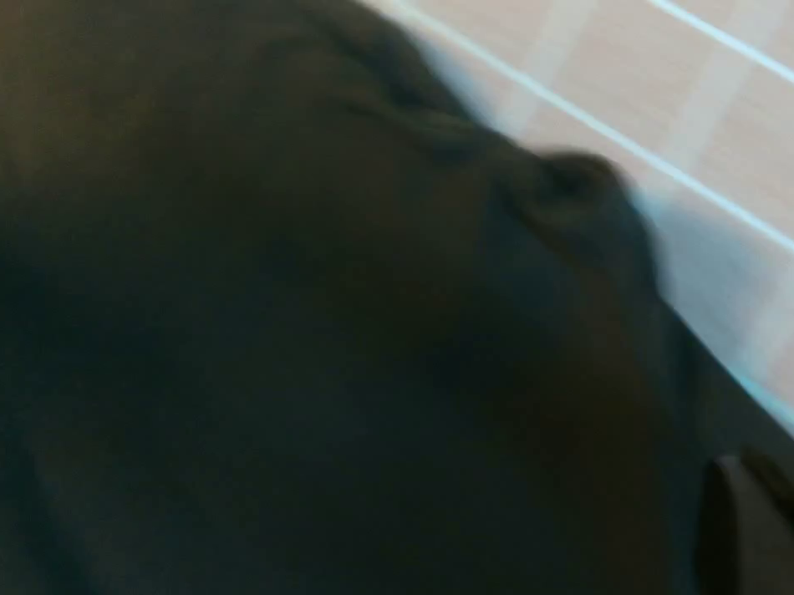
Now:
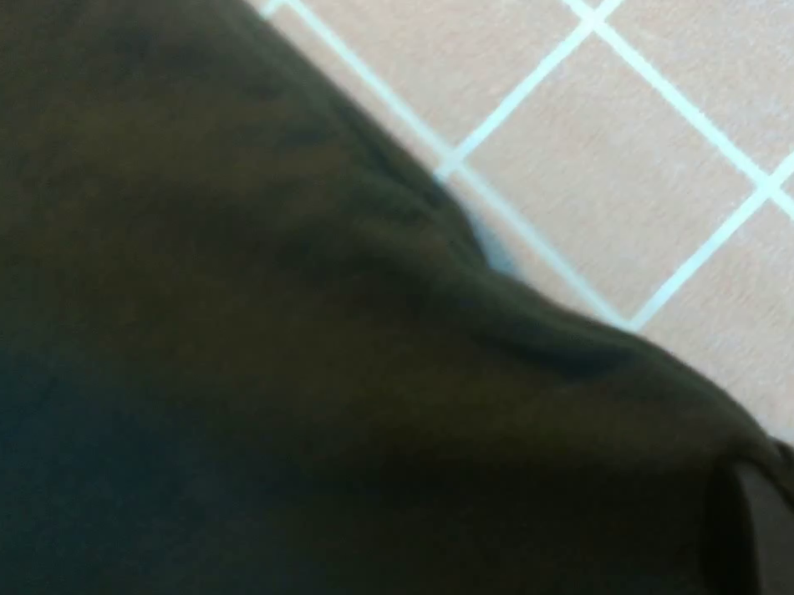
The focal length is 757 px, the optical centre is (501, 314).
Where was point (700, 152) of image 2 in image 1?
out of view
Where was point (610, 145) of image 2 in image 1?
out of view
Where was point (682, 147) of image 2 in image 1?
out of view
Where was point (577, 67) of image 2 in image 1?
out of view
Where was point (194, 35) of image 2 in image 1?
out of view
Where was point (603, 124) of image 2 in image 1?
out of view
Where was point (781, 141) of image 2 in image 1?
out of view
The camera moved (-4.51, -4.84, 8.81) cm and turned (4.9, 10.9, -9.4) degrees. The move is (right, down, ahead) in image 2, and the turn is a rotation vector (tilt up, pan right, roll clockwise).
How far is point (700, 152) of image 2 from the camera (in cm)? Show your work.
In image 1: out of view, so can't triangulate
Depth by eye ~ 15.3 cm
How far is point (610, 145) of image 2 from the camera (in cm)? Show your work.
In image 1: out of view, so can't triangulate
Depth by eye ~ 15.3 cm
